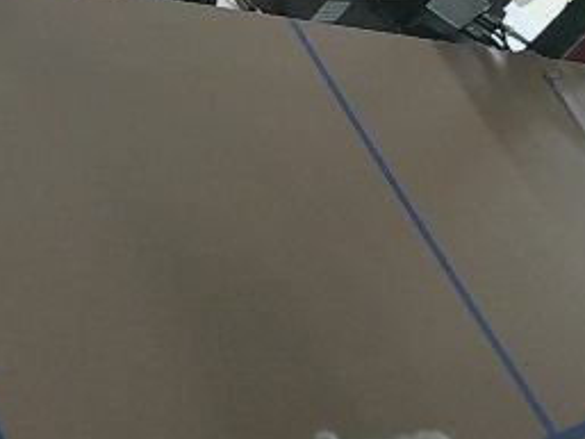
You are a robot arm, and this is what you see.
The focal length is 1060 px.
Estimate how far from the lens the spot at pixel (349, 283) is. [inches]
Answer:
27.3 in
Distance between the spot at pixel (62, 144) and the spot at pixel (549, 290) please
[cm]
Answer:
43.4 cm
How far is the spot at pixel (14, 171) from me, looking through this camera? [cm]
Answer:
57.1 cm
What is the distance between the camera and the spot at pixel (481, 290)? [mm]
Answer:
792 mm
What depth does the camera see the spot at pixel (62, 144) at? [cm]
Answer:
60.8 cm
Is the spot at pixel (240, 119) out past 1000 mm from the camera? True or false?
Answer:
false
